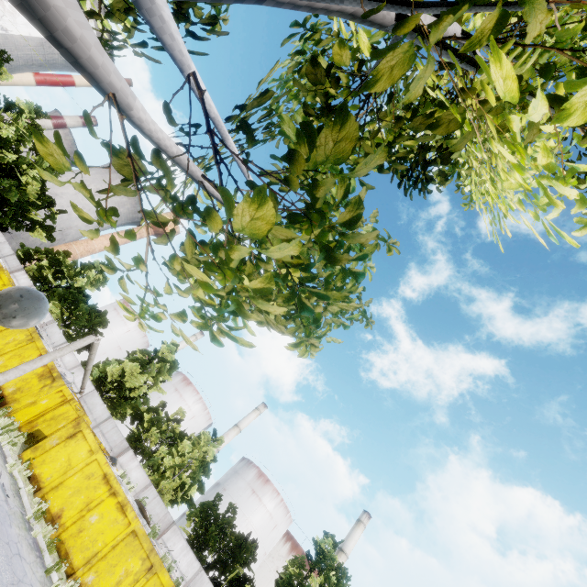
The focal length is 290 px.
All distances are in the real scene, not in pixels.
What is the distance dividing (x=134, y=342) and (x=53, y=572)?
202 feet

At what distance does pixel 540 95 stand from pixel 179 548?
23931 millimetres

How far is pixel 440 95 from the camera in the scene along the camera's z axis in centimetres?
212

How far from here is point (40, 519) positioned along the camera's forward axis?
438 inches

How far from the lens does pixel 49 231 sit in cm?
3631

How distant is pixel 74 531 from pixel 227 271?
16.3m

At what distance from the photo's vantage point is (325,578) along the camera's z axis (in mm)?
19156

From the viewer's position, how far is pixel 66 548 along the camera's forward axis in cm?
1146

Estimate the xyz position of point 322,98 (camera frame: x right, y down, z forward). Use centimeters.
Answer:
(31, -208, 312)

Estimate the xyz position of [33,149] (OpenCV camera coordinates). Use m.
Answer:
(-25.24, -14.02, 28.48)

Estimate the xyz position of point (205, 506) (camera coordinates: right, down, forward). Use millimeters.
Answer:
(-6477, 15769, 21703)

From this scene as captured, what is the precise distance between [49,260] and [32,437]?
23.3m

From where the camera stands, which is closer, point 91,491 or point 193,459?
point 91,491

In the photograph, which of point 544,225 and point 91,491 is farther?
point 91,491

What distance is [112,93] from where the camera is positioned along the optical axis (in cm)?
140

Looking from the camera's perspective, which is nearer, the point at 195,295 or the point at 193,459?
the point at 195,295

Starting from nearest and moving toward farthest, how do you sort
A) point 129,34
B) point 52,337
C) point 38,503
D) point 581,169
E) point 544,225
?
point 544,225 < point 129,34 < point 581,169 < point 38,503 < point 52,337

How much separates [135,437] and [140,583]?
611 inches

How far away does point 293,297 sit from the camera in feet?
7.10

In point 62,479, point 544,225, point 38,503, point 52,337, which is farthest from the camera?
point 52,337

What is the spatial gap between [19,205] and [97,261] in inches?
389

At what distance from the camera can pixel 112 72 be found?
1.36 metres

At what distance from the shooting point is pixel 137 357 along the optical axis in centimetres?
2627
